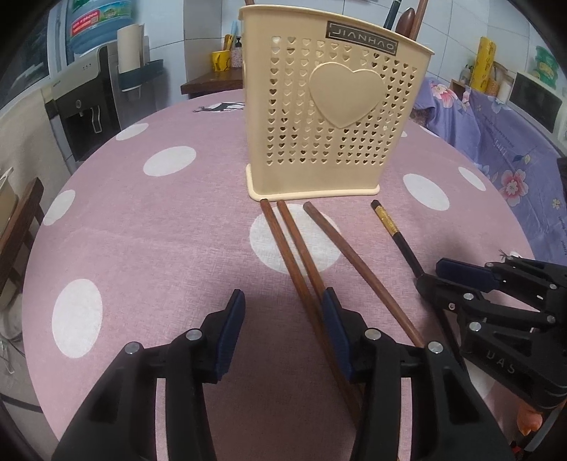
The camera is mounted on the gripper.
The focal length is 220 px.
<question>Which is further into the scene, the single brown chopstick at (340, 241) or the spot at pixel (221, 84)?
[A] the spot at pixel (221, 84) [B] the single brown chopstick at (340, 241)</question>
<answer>[A]</answer>
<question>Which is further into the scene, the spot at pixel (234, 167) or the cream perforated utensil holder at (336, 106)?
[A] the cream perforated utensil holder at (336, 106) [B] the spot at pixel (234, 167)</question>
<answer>[B]</answer>
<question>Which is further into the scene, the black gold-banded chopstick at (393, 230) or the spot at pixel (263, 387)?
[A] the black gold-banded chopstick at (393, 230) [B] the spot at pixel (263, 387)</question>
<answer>[A]</answer>
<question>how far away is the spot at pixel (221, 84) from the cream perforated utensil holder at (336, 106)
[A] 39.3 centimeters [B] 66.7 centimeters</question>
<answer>[B]</answer>
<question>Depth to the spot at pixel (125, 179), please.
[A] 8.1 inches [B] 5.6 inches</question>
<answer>[A]</answer>
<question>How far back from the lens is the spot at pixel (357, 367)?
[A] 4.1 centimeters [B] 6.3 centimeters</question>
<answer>[B]</answer>
